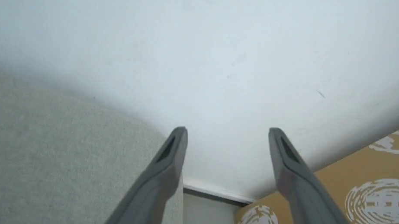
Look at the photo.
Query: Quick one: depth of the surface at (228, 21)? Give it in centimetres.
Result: 32.5 cm
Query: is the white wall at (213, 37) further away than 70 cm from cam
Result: No
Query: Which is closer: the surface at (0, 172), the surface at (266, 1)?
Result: The surface at (0, 172)
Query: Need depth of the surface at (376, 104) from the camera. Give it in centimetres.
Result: 43.5 cm
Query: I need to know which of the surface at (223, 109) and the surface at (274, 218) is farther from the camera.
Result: The surface at (274, 218)
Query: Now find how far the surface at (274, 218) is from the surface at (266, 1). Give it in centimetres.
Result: 62.4 cm
